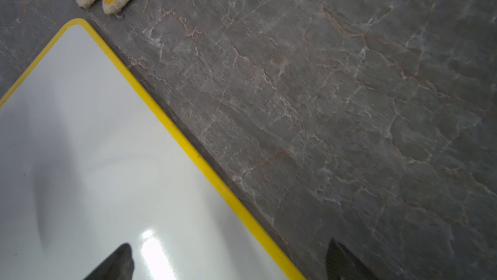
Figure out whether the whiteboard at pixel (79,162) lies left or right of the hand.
Hmm, left.

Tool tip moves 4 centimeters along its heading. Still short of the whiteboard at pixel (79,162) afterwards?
yes

